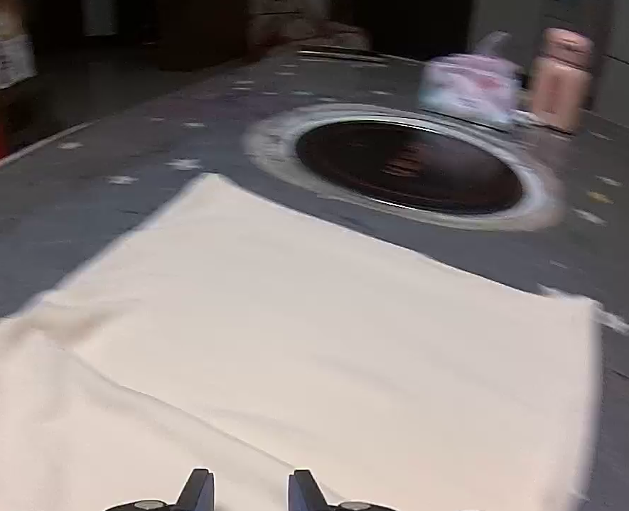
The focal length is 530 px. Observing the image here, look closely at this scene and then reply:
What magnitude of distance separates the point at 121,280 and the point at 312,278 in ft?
0.355

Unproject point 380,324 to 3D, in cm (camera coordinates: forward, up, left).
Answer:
(27.3, -3.5, -3.5)

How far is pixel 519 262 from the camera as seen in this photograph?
36.2 centimetres

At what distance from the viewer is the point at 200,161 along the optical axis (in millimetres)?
458

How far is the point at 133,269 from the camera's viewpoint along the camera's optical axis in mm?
292

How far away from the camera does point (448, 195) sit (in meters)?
0.453

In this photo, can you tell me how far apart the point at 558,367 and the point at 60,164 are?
43.6 centimetres

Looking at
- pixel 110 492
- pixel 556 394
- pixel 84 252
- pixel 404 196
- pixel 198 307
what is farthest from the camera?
pixel 404 196

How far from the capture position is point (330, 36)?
3350 mm

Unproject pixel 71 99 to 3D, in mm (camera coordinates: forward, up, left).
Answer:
(3075, 1076, 1520)

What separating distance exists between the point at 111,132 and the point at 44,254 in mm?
250

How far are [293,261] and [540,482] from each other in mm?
186

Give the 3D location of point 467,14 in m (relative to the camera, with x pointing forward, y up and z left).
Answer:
(4.253, 2.189, -1.392)

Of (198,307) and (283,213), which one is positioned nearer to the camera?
(198,307)

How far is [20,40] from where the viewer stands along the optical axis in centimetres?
185.3

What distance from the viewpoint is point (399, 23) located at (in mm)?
4410

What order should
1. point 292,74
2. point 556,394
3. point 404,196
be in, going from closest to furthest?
point 556,394, point 404,196, point 292,74

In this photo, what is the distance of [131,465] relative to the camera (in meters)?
0.177

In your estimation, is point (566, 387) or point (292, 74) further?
point (292, 74)

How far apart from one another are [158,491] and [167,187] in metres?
0.285

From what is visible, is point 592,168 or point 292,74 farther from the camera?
point 292,74

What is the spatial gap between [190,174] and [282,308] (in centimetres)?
20.4

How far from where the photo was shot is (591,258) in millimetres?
388
